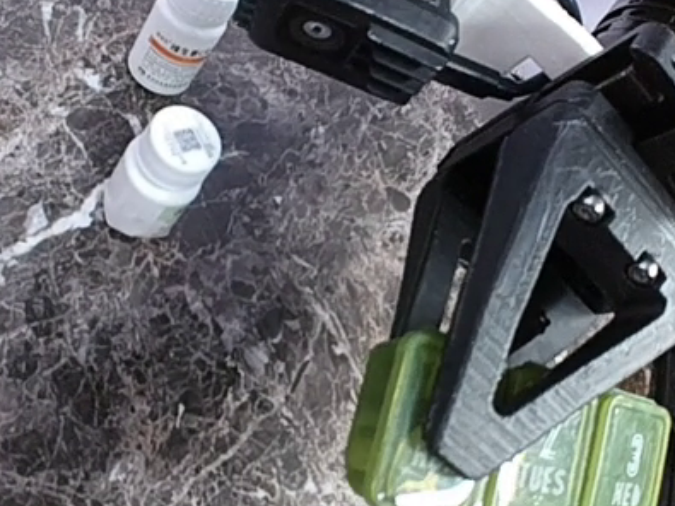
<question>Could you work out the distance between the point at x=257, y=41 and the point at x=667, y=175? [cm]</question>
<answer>11.0</answer>
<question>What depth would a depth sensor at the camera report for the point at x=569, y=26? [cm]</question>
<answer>13.7</answer>
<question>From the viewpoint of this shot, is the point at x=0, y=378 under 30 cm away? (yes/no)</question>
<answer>yes</answer>
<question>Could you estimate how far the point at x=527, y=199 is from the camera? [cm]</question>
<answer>11.8</answer>
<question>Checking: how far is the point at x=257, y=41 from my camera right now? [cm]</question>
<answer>15.0</answer>
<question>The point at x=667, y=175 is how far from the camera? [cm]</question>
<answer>12.2</answer>
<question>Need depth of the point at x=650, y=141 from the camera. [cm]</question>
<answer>11.9</answer>
